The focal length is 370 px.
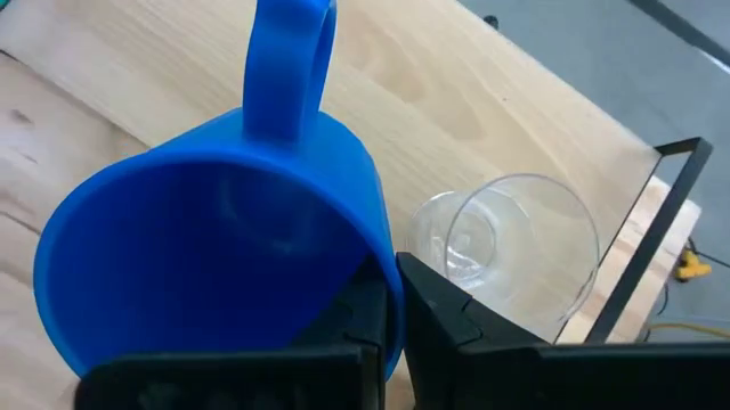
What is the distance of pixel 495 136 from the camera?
252 millimetres

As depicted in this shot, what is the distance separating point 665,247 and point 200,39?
52.4 centimetres

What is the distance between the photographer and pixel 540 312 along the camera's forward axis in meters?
0.253

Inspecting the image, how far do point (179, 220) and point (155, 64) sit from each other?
0.486 ft

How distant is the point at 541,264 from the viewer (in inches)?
9.99

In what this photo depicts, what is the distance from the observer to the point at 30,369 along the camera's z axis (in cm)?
34.2

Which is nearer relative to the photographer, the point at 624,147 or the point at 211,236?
the point at 211,236

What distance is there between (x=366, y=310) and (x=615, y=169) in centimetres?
26.7

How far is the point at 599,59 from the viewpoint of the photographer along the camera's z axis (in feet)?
4.674

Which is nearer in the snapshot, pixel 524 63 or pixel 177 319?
pixel 177 319

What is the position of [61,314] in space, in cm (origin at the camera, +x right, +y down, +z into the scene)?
(-7.3, 2.6, 8.9)

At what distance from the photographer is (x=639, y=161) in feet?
0.868

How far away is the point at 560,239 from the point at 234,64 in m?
0.246

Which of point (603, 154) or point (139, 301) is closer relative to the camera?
point (139, 301)

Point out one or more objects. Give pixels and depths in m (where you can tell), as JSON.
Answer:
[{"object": "small clear cup", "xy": [519, 248]}, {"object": "handle", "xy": [291, 68], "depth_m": 0.079}]

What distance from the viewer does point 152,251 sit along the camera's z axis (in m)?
0.119

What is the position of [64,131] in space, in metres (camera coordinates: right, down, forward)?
(-0.289, -0.072, 0.357)

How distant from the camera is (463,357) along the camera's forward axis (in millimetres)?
59
